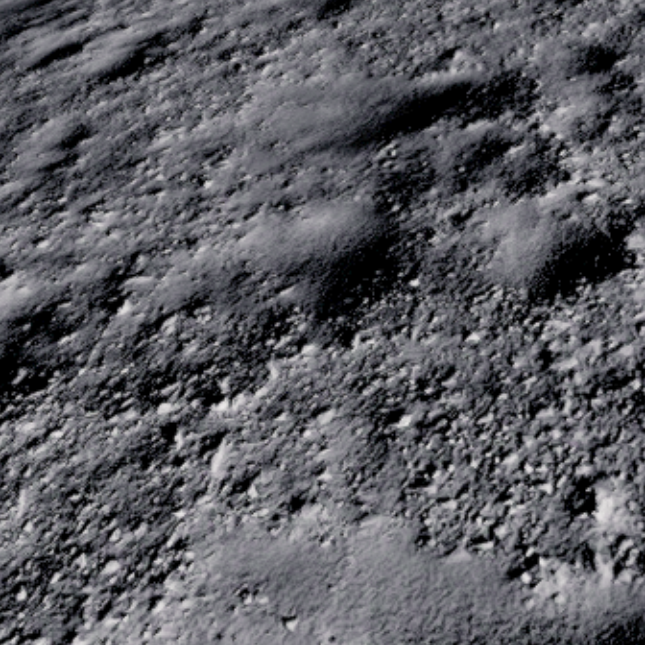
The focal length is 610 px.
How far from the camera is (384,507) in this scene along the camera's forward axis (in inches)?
99.3

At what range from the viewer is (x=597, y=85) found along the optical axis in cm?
484

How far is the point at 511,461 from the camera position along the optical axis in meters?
2.64

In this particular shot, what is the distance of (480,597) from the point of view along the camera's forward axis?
2219 mm

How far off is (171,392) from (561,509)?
1.88 meters

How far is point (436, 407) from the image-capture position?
2.88 meters

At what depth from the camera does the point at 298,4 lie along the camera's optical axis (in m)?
6.78

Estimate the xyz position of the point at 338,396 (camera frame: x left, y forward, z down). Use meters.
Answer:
(-0.07, 2.99, 0.37)

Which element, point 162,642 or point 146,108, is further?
point 146,108

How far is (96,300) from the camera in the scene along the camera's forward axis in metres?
3.71

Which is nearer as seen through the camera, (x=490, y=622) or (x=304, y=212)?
(x=490, y=622)

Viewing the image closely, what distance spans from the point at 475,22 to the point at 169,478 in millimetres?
4940

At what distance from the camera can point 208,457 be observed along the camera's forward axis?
9.14 feet

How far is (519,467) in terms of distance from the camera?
262 cm

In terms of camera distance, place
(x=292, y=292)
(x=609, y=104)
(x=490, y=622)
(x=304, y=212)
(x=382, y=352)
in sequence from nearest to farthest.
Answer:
(x=490, y=622)
(x=382, y=352)
(x=292, y=292)
(x=304, y=212)
(x=609, y=104)

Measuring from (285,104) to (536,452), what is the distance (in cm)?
368

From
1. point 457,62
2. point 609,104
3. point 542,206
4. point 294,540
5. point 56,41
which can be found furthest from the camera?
point 56,41

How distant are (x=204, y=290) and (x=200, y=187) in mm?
1154

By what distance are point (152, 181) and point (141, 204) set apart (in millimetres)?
292

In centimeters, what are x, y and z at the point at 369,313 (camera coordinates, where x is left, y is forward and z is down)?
(-23, 339, -2)

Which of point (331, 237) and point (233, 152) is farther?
point (233, 152)

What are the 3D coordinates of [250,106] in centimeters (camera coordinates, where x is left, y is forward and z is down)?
(63, 534, -172)

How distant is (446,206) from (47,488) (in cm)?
283
